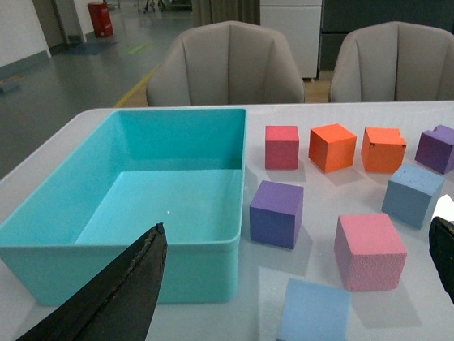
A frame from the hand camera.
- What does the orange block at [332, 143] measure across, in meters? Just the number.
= 0.080
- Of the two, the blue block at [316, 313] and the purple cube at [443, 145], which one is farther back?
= purple cube
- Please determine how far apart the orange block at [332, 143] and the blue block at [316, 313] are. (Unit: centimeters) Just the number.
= 31.6
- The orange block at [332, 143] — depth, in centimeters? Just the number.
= 54.5
